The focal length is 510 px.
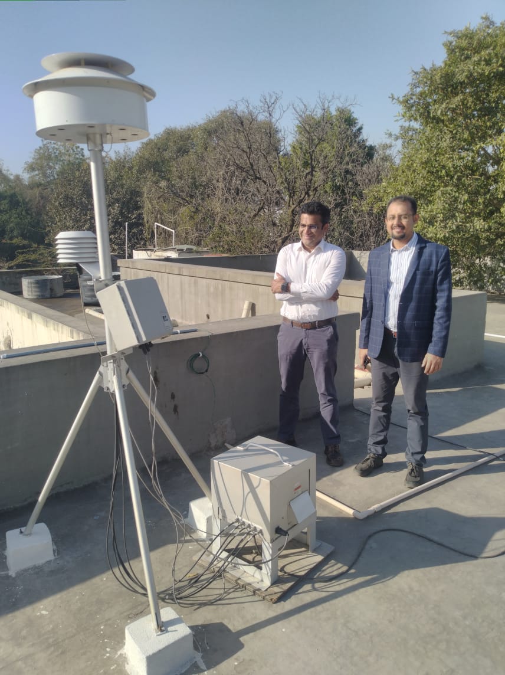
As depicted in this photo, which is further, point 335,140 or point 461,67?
point 335,140

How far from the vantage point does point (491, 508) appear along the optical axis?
9.69 feet

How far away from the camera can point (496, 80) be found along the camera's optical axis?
10016mm

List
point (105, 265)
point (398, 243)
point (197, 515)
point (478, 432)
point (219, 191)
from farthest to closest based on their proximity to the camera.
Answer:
point (219, 191) > point (478, 432) > point (398, 243) > point (197, 515) > point (105, 265)

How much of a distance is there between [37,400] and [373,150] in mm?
19629

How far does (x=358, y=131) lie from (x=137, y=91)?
834 inches

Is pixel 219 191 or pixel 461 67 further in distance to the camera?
pixel 219 191

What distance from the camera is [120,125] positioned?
2.10m

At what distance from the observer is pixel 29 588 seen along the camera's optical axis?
7.50ft

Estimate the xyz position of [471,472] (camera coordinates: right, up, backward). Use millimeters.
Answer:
(1456, -899, -3404)

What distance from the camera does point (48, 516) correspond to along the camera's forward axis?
284 cm

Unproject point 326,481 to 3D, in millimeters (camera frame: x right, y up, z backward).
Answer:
(472, -916, -3268)

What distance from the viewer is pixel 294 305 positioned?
137 inches

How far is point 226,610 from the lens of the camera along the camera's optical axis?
2.16m

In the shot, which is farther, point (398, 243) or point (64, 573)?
point (398, 243)

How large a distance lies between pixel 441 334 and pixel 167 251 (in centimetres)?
1239

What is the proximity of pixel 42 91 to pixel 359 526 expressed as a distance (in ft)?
8.43

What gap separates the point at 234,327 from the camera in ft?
12.8

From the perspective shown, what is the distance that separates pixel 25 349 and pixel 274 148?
45.0 ft

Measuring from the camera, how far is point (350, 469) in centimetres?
342

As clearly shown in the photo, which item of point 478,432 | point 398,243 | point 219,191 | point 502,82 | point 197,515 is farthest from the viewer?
point 219,191

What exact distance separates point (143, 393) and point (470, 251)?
993cm

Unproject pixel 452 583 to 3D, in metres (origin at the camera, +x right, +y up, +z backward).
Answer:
(0.91, -1.11, -2.32)
